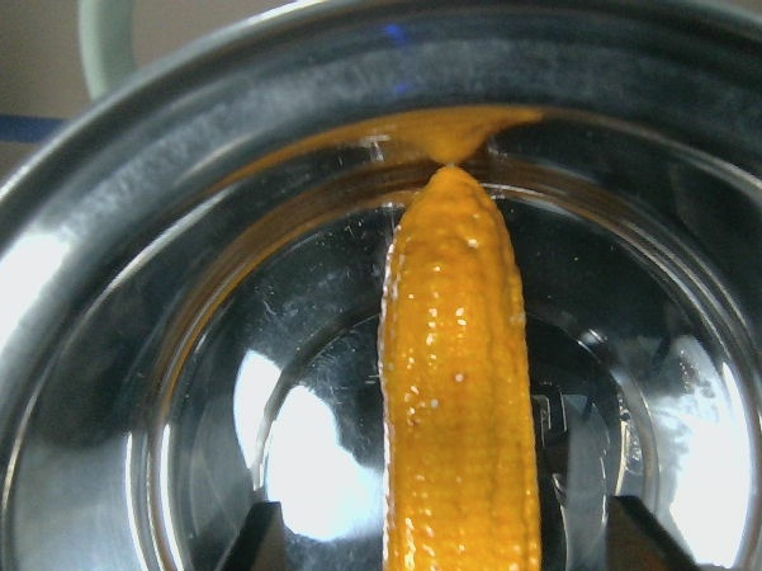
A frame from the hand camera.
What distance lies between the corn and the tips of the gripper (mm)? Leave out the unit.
40

